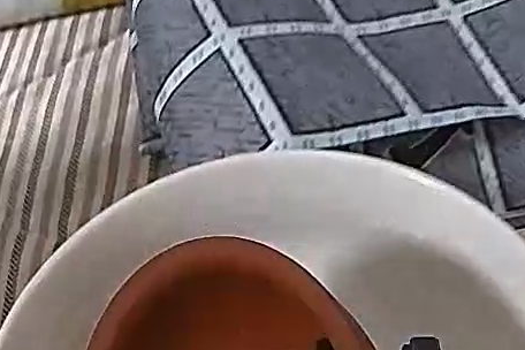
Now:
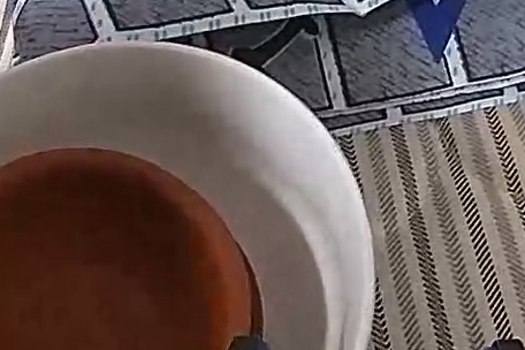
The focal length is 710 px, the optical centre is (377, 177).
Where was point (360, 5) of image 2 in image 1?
[522, 107]
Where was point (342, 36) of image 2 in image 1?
[500, 137]
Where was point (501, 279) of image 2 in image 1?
out of view
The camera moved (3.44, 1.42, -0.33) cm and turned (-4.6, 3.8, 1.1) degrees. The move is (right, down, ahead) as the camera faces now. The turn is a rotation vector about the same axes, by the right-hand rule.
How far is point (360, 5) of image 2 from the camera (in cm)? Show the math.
Match in image 1: (522, 107)
Lens distortion: small
Without the rotation = (522, 107) rotated by (4.6, -3.8, -1.1) degrees = (473, 48)
Parallax in x = 473 - 360 = 113 px
Pixels from centre = 473 - 377 = 96 px
Depth = (focal length × move right - pixels from centre × move ahead) / parallax = (710 × 3.44 - 96 × (-0.33)) / 113 = (2442.4 - (-31.68)) / 113 = 2474.08 / 113 = 21.9 cm
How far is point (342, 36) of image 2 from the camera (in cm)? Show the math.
Match in image 1: (500, 137)
Lens distortion: small
Without the rotation = (500, 137) rotated by (4.6, -3.8, -1.1) degrees = (451, 78)
Parallax in x = 451 - 342 = 109 px
Pixels from centre = 451 - 377 = 74 px
Depth = (focal length × move right - pixels from centre × move ahead) / parallax = (710 × 3.44 - 74 × (-0.33)) / 109 = (2442.4 - (-24.42)) / 109 = 2466.82 / 109 = 22.6 cm
